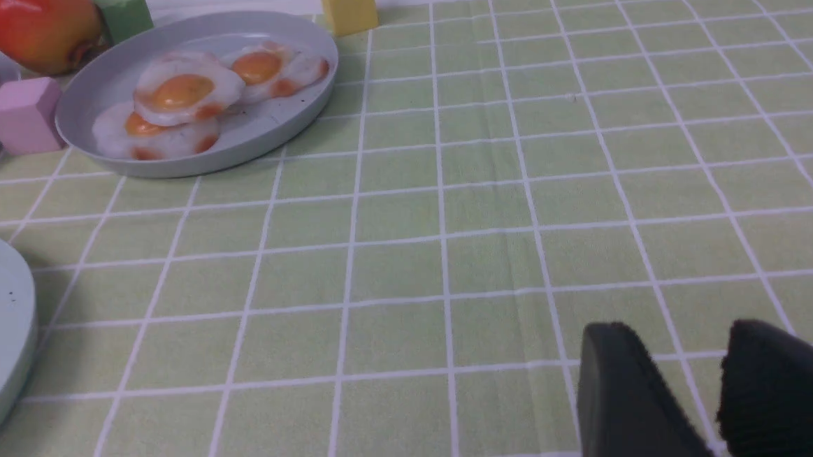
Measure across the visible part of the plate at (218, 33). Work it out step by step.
True span ≈ 18.4 cm
Edges: (62, 137), (337, 53)
Apparent span = √((337 − 62)² + (137 − 53)²) = 288 px
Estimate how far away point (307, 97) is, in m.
0.43
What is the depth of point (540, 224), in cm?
32.6
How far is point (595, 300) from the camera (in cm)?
28.8
